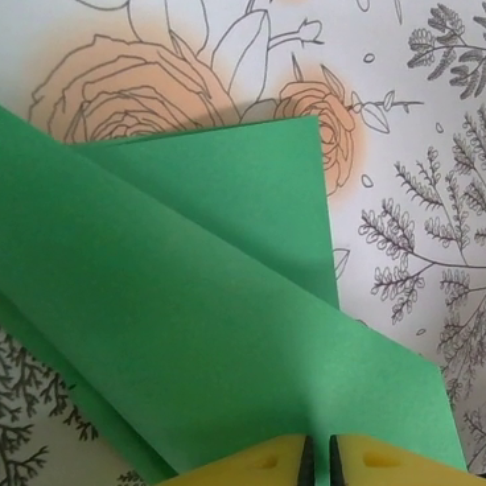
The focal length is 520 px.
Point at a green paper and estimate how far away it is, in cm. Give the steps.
Position in the image: (218, 358)
Endpoints: (92, 385), (213, 233)
Size in the image = √((213 − 92)² + (385 − 233)²) = 194 px
Physical size ≈ 2.9 cm
Distance from the camera = focal length × physical size / size in the image = 520 × 2.9 / 194 = 7.8 cm
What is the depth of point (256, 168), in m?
0.10
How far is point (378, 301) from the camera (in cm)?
13.7
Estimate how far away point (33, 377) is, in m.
0.08
